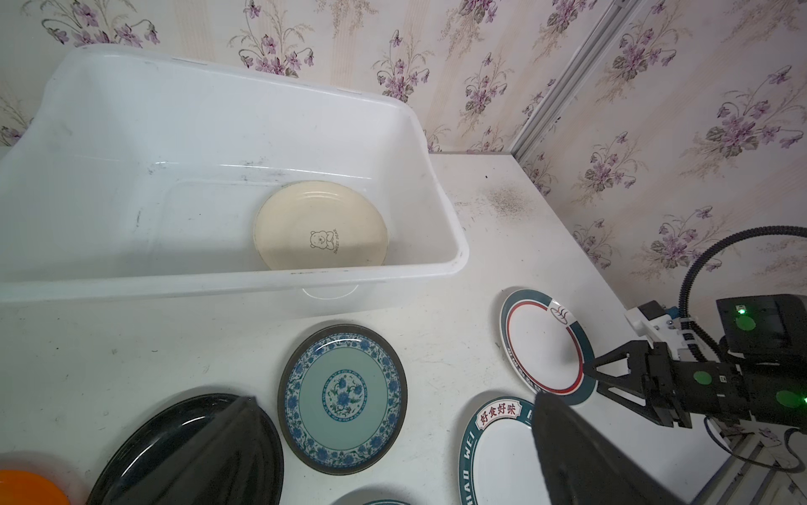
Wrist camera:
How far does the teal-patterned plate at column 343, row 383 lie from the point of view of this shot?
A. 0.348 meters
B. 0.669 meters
A

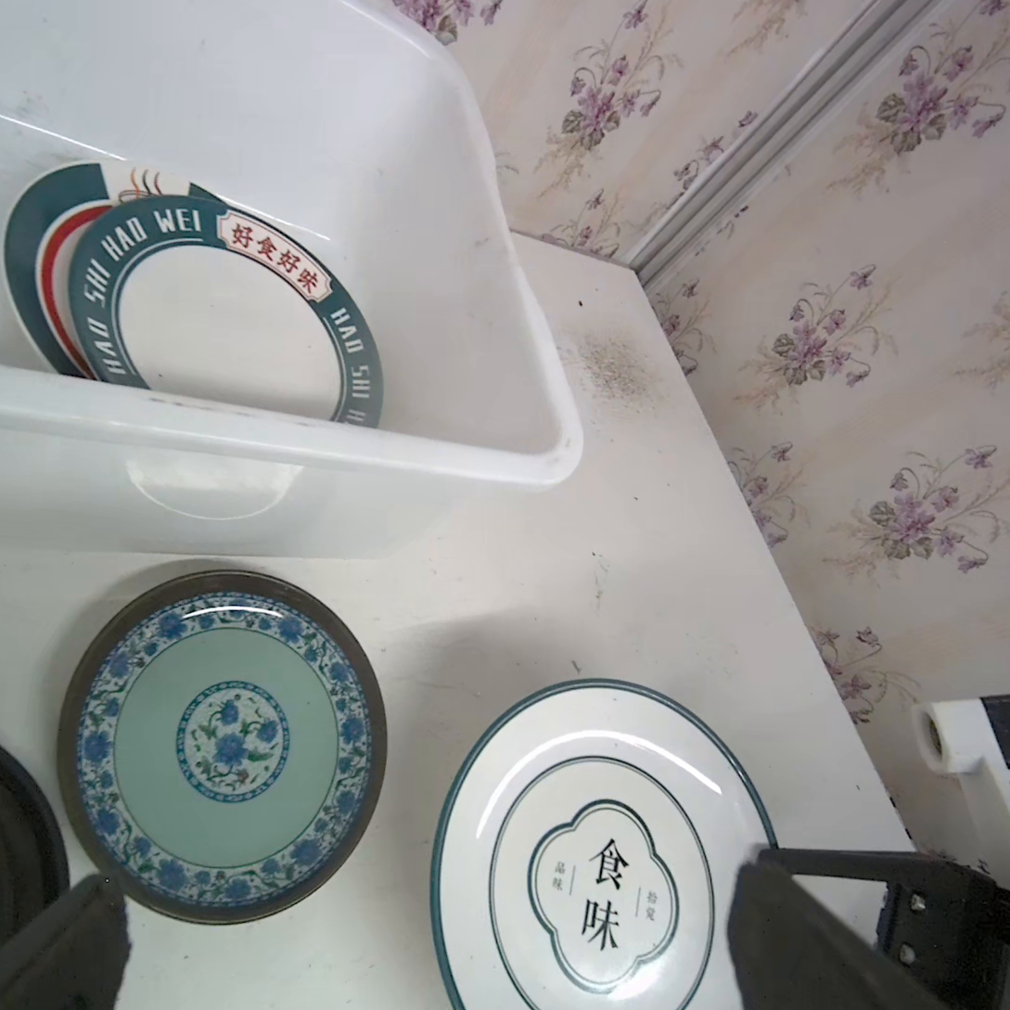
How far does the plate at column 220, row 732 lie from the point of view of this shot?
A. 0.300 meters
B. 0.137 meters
A

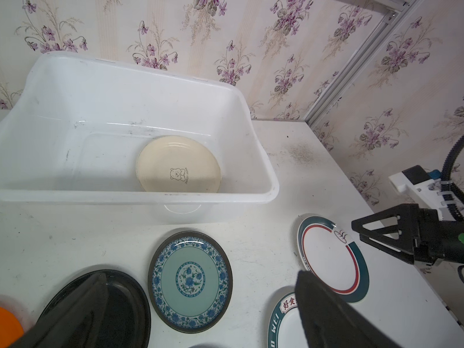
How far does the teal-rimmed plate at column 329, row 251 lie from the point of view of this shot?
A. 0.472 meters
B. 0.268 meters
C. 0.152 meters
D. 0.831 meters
A

